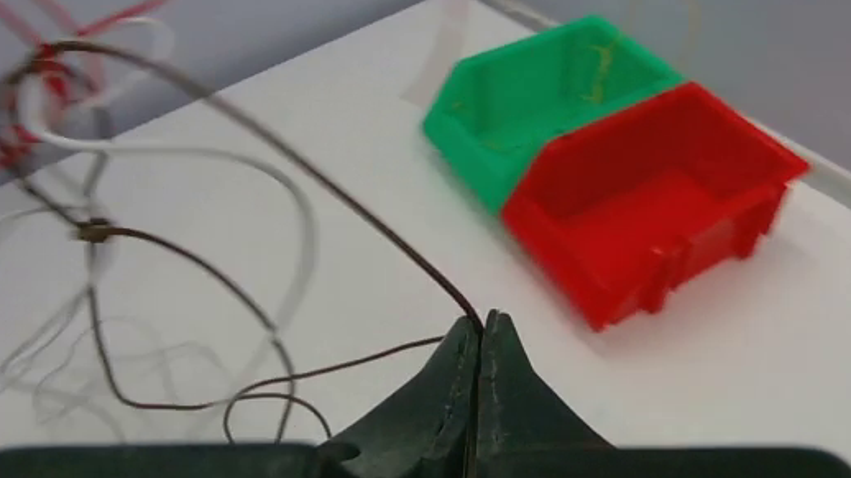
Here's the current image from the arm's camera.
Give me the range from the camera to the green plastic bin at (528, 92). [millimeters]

564

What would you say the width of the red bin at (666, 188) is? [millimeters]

126

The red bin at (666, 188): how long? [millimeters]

181

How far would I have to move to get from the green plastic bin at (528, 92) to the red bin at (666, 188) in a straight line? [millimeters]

146

